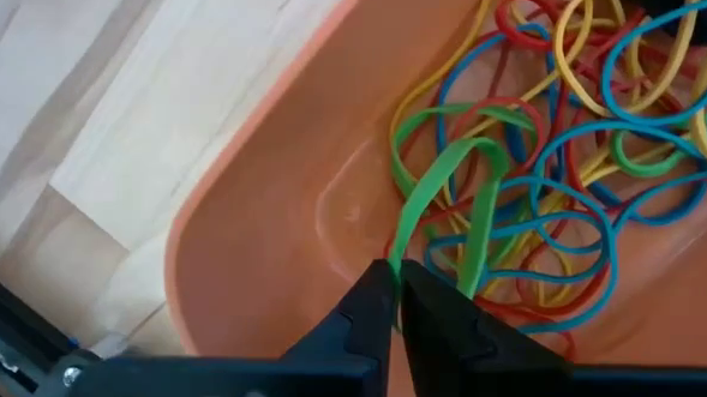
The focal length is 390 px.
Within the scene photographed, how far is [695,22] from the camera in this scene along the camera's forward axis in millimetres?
114

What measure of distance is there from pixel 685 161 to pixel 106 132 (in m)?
0.217

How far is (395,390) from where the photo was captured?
127 millimetres

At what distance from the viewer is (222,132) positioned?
15.4 cm

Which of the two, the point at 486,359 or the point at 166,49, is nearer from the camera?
the point at 486,359

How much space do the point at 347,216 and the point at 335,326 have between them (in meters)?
0.085

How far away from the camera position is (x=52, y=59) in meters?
0.155

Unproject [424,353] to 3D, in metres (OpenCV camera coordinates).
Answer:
(0.014, 0.032, 0.078)

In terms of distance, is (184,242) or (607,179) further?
(607,179)

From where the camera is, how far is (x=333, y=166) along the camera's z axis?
14.5cm

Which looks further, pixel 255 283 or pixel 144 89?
pixel 144 89

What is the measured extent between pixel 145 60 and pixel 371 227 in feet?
0.361

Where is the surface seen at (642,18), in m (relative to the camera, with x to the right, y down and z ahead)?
(0.090, -0.056, 0.123)

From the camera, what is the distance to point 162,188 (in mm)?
160

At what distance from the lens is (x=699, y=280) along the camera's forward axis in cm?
13.2

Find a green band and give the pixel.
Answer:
(447,211)

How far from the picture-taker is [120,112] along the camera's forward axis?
15.6 cm

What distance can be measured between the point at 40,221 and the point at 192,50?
0.103m
